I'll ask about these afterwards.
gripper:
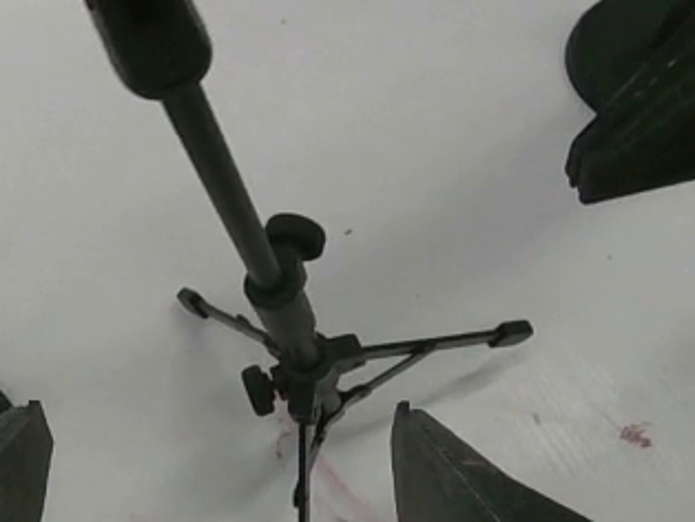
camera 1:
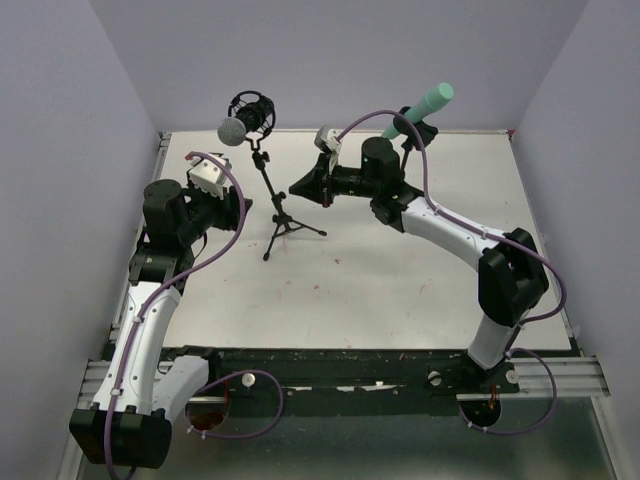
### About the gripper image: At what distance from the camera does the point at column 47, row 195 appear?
About 19.5 inches

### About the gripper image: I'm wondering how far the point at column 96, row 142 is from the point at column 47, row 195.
About 1.8 inches

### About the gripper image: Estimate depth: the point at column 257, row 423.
About 17.1 inches

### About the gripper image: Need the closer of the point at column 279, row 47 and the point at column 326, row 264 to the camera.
The point at column 326, row 264

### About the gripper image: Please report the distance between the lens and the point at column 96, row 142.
About 20.3 inches

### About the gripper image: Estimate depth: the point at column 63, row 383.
About 17.2 inches

